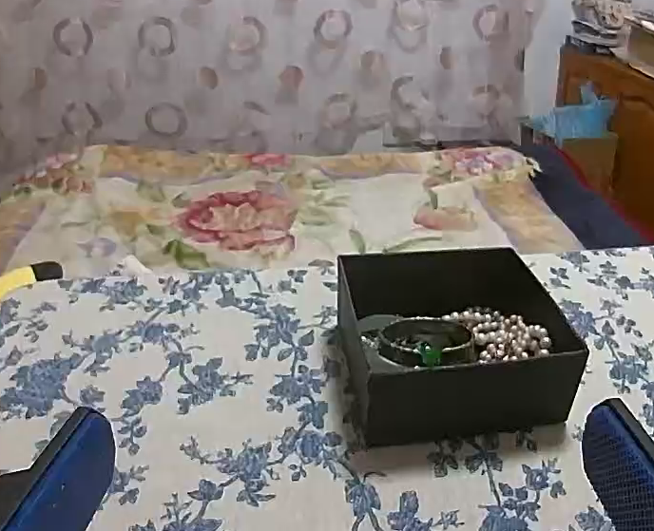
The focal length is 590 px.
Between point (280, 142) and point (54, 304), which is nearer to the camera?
point (54, 304)

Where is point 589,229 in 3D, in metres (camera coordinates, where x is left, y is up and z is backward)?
(-0.576, 0.076, -1.194)

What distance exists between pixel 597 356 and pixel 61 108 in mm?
2136

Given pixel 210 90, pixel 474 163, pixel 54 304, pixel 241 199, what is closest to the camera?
pixel 54 304

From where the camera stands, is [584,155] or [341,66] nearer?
[584,155]

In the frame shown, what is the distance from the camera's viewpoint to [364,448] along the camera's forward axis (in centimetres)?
32.0

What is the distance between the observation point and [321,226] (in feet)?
3.972

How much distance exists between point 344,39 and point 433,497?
2032mm

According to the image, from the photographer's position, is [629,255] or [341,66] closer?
[629,255]

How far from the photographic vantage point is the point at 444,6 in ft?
6.708

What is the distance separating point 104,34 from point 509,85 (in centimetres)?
159.3

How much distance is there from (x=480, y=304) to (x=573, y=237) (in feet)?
2.773

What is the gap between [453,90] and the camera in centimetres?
221.1

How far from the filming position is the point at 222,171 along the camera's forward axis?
1443mm

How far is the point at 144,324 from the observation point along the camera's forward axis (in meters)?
0.423

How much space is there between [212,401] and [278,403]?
42mm

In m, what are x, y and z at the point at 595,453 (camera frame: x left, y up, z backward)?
(-0.053, -0.038, -0.104)

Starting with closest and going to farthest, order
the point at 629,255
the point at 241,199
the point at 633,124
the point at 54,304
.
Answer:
the point at 54,304
the point at 629,255
the point at 241,199
the point at 633,124

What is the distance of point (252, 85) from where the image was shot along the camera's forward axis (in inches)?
82.92

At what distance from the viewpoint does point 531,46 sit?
7.215 feet

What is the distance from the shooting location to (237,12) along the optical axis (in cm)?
196.9

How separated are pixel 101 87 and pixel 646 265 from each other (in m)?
2.015

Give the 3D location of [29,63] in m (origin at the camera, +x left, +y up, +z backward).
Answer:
(1.128, 0.750, -1.911)
